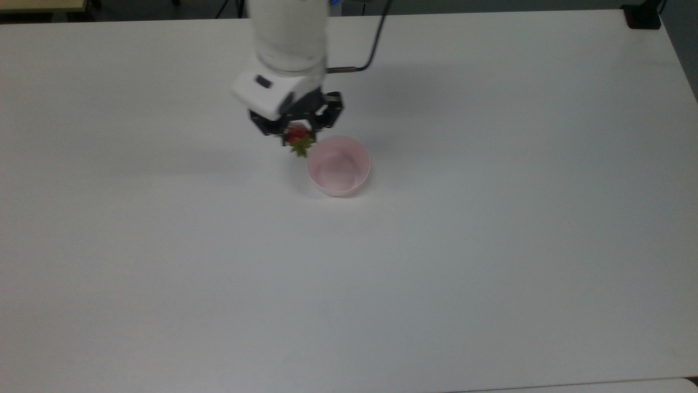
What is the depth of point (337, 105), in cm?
70.4
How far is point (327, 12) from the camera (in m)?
0.518
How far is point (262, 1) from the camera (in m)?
0.488
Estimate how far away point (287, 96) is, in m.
0.577
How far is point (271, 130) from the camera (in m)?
0.741
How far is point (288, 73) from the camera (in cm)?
57.4
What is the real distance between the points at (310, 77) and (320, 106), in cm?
11.4
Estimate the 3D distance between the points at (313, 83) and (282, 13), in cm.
12.2
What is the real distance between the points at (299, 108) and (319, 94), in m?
0.033
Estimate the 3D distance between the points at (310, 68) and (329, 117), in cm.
16.4
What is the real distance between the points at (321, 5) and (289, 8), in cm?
3.5
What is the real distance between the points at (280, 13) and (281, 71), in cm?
9.0
